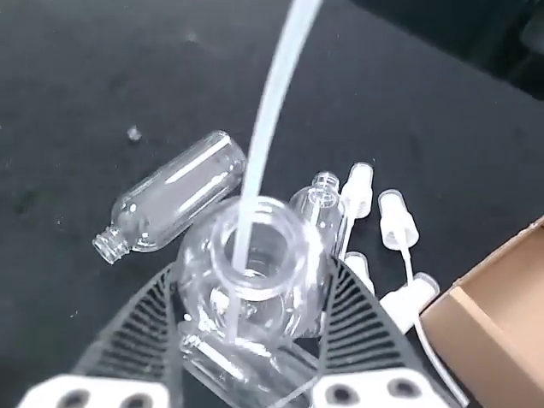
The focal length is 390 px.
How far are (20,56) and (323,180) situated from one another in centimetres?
25.9

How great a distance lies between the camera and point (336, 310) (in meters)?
0.10

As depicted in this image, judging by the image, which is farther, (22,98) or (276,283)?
(22,98)

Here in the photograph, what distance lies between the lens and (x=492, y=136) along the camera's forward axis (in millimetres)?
334

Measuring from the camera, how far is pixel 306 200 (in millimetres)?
247

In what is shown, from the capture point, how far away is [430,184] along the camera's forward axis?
11.81 inches

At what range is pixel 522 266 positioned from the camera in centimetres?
27.5

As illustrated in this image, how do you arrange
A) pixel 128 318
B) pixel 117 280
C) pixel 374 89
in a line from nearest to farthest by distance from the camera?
pixel 128 318
pixel 117 280
pixel 374 89

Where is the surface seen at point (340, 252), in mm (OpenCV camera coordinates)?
(42, 30, 243)

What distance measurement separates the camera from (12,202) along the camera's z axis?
251 mm

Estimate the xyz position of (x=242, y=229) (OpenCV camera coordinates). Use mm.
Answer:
(-9, 8, 118)

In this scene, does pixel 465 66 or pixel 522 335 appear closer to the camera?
pixel 522 335

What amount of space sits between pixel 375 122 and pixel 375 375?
0.900ft

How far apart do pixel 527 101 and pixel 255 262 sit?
1.171 ft

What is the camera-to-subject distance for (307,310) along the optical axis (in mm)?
115

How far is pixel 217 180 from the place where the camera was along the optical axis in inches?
10.33

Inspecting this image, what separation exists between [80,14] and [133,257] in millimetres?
232

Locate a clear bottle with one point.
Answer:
[256,265]
